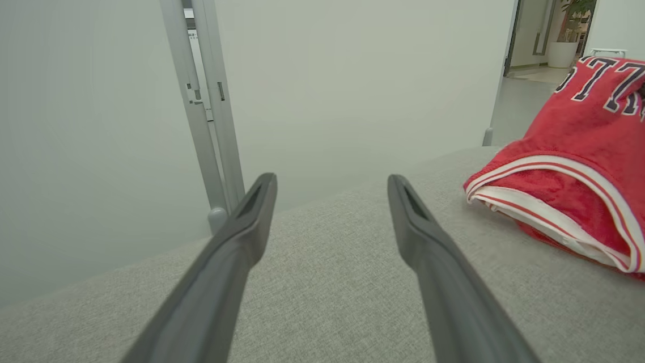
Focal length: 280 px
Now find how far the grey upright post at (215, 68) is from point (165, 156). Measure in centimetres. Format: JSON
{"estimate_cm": 19}
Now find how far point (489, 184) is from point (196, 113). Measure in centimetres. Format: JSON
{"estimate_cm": 49}
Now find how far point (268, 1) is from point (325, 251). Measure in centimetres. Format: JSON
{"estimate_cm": 47}
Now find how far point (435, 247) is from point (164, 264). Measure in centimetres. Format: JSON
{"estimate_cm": 29}
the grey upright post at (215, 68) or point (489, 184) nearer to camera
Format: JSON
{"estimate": "point (489, 184)"}
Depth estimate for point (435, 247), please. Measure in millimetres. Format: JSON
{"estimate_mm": 78}
